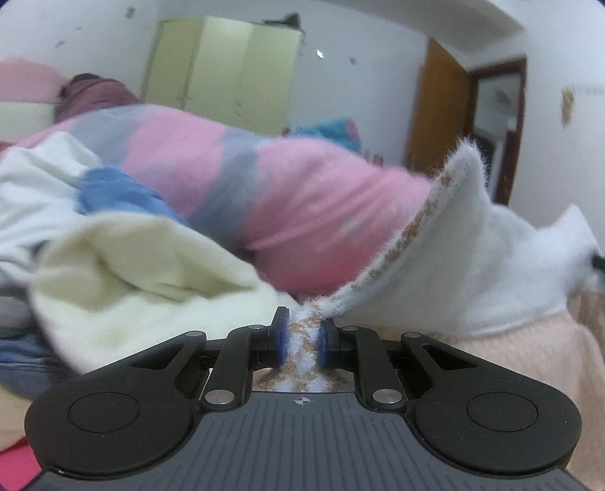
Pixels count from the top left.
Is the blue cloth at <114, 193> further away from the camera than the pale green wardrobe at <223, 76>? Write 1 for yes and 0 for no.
0
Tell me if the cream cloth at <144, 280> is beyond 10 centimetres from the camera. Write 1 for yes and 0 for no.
1
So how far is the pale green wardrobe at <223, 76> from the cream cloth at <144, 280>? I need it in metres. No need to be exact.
approximately 1.86 metres
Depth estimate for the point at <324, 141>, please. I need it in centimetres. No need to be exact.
approximately 47 centimetres
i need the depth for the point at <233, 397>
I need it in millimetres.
approximately 62 millimetres
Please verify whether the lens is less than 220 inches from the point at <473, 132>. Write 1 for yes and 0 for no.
1
